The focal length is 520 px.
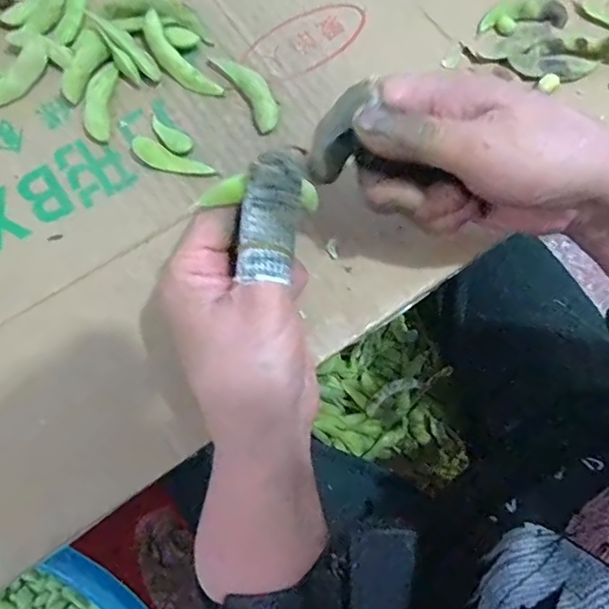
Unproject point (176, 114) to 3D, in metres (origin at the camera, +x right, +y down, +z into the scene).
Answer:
(-0.080, -0.119, 0.327)

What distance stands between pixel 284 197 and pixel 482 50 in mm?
218

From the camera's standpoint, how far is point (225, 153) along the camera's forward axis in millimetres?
321

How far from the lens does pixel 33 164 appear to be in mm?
313

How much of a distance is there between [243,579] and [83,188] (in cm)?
23.1

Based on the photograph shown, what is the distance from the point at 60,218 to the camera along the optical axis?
0.305m

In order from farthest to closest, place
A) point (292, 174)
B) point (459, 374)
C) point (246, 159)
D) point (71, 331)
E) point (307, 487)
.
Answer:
point (459, 374), point (246, 159), point (71, 331), point (307, 487), point (292, 174)

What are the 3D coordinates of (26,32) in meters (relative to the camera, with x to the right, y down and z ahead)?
(-0.171, -0.168, 0.324)

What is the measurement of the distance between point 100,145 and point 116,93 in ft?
0.125

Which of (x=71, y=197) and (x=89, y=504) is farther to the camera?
(x=71, y=197)

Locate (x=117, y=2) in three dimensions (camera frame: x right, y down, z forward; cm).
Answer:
(-11.7, -19.0, 33.0)

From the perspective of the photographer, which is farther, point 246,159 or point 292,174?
point 246,159

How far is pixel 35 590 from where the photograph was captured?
0.437 m

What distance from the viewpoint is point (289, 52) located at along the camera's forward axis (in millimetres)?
344

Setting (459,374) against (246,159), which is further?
(459,374)

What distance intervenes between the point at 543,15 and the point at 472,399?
339 millimetres

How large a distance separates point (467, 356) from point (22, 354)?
402 millimetres

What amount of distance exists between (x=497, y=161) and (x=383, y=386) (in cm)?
35.1

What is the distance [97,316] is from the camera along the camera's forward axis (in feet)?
0.945

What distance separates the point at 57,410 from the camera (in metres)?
0.270

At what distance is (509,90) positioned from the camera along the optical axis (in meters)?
0.219

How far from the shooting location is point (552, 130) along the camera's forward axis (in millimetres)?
213

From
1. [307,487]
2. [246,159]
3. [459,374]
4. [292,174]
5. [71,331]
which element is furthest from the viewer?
[459,374]
